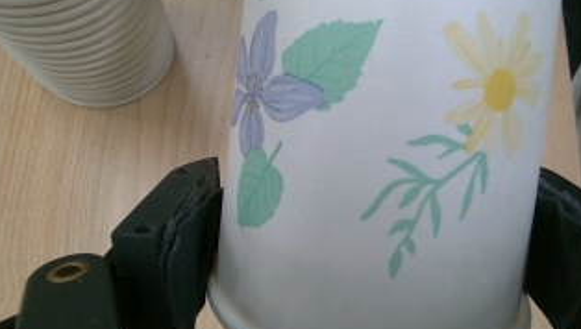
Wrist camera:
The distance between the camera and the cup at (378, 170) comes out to 6cm.
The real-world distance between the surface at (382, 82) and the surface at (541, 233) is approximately 5cm.
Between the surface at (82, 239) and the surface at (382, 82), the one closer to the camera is the surface at (382, 82).
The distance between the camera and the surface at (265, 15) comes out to 7cm.
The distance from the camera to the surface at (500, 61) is 6cm.
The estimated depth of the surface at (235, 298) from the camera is 8cm.
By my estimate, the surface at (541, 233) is 8cm from the camera.
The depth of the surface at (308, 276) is 7cm.
